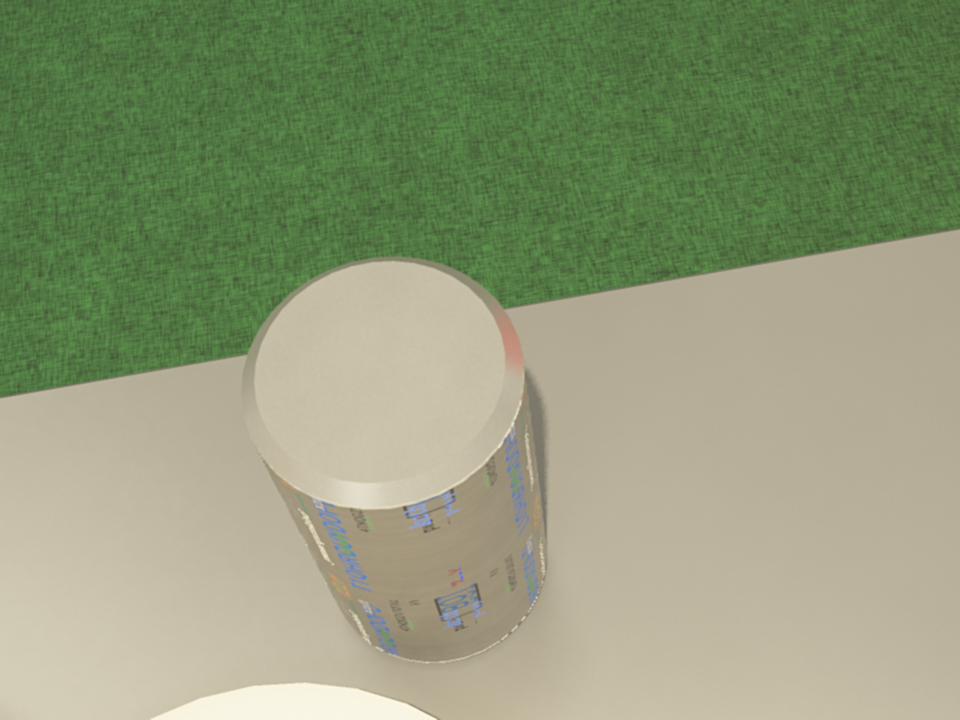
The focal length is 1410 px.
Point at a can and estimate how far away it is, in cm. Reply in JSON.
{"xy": [404, 452], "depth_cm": 31.2}
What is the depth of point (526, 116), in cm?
134.8
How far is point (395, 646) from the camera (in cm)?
40.1
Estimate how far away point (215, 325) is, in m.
1.263
